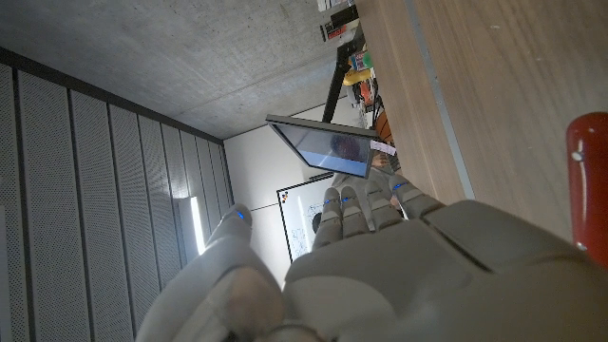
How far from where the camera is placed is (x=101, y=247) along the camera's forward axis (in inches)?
46.62

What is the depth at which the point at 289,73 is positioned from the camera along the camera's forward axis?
1.736 metres

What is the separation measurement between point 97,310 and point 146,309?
0.900ft

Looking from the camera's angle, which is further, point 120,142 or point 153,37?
point 120,142

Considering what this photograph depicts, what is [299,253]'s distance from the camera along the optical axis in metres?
2.079

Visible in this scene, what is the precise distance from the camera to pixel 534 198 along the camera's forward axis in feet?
0.495

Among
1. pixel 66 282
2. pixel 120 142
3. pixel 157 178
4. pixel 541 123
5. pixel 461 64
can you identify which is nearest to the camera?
pixel 541 123

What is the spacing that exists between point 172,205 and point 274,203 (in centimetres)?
100.1

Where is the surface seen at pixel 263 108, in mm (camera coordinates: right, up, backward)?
(-425, 687, -2162)

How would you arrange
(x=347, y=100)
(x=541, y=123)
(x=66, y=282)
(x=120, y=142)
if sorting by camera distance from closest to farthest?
(x=541, y=123), (x=66, y=282), (x=120, y=142), (x=347, y=100)

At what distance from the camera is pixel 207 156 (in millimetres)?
2268

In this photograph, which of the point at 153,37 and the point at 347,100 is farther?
the point at 347,100

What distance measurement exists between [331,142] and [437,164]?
465mm

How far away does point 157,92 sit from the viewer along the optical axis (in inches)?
61.23

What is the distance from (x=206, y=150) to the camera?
2.279 metres

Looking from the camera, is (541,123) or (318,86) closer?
(541,123)

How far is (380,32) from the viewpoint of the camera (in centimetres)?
40.8

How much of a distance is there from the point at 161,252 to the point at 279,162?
1342 millimetres

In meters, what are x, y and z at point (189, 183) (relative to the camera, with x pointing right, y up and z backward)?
(-1.061, -0.019, -1.933)

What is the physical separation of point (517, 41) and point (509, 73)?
0.019 m

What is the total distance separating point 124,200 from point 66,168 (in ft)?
1.036

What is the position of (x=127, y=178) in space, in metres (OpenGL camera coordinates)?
(-1.197, 0.021, -1.422)

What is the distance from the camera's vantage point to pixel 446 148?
0.262m
